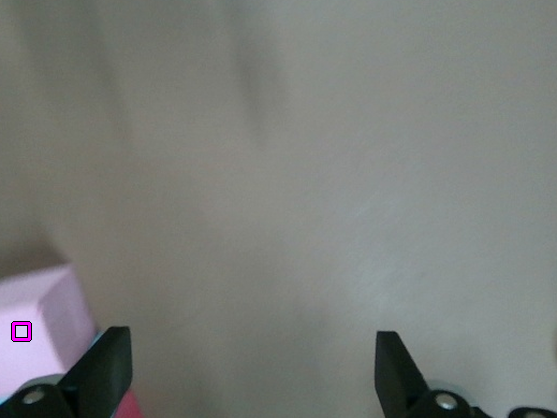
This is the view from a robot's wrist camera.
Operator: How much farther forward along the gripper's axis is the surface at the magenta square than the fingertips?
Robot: 11.3 centimetres
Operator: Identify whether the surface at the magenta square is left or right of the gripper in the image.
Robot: left
